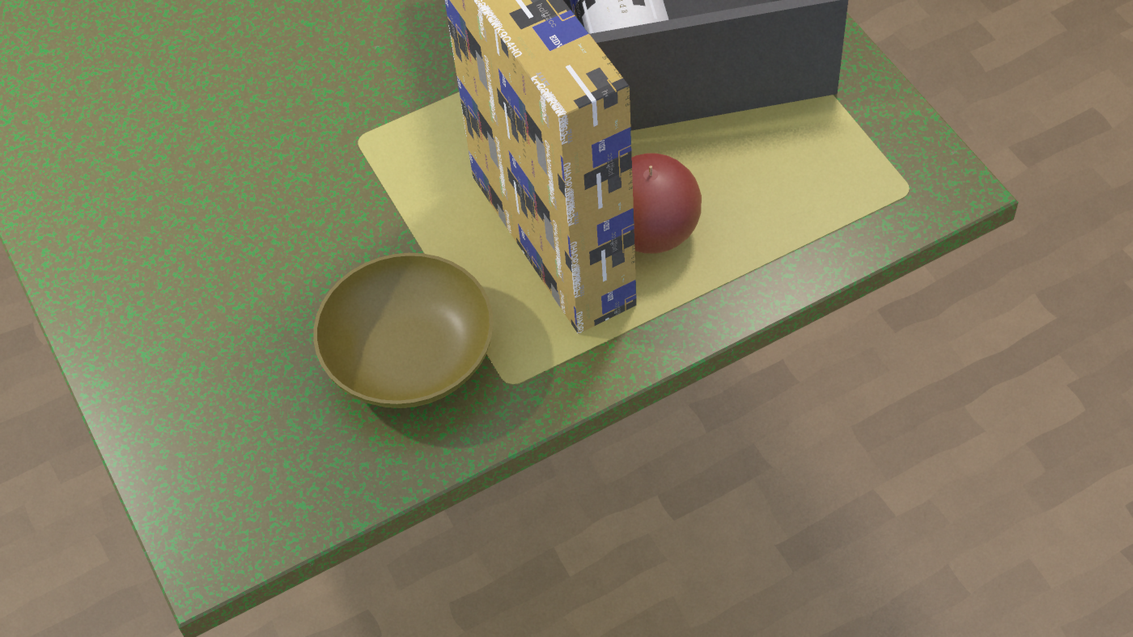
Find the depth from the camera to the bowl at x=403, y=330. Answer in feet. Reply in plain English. I'd estimate 4.6 feet.
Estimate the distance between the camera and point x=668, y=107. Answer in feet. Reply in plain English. 4.9 feet or so.
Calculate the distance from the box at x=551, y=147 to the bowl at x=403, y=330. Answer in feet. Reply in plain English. That's roughly 0.8 feet.
